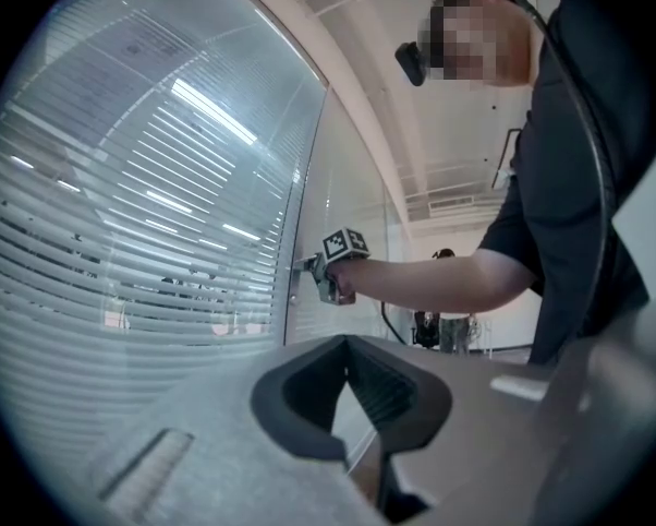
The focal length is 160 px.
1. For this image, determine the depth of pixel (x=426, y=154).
around 184 cm
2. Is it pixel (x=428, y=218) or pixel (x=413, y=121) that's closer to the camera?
pixel (x=413, y=121)
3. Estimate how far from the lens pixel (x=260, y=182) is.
around 39 cm
